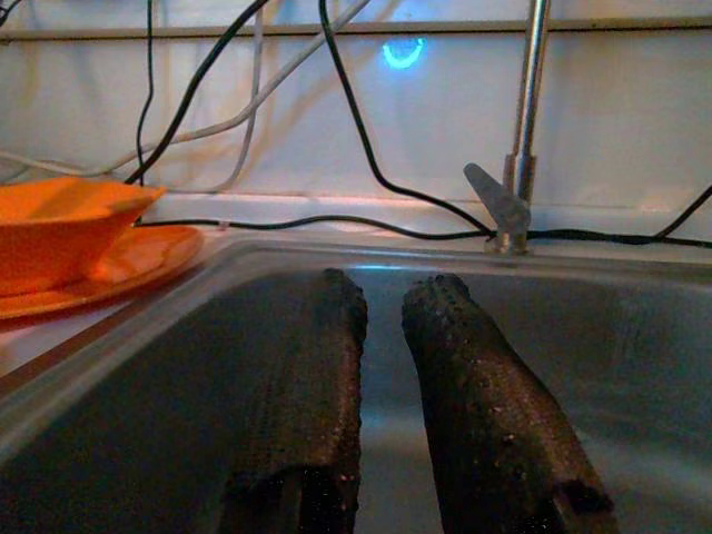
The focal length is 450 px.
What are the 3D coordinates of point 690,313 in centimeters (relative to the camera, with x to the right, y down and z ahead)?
(26.6, 4.3, 34.8)

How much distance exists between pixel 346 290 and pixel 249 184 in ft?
1.428

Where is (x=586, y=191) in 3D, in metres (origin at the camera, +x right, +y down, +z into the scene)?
(0.234, -0.067, 0.445)

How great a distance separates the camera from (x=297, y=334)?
2.94 inches

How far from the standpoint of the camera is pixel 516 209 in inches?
14.60

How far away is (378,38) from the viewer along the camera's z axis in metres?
0.426

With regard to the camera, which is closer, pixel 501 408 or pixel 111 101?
pixel 501 408

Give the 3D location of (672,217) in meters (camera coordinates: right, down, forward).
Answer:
(0.311, -0.040, 0.431)

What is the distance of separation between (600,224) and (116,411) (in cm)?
44.4

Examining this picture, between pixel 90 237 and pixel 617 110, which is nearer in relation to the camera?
pixel 90 237

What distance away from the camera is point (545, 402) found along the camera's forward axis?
2.49 inches

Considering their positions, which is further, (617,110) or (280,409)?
(617,110)

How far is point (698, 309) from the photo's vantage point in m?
0.346

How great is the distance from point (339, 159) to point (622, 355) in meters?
0.321

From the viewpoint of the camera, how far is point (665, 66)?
39.6 centimetres

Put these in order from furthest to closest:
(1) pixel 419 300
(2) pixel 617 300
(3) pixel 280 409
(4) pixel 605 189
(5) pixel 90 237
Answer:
(4) pixel 605 189, (2) pixel 617 300, (5) pixel 90 237, (1) pixel 419 300, (3) pixel 280 409

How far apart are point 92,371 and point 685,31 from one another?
1.701 feet

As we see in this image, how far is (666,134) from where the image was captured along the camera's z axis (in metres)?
0.414

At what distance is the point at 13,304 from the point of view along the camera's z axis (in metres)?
0.275

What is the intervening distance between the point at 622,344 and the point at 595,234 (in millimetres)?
123

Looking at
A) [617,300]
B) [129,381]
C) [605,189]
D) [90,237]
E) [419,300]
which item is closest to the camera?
[419,300]

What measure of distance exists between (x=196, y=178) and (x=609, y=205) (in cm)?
44.4

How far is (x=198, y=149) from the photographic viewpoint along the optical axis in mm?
494
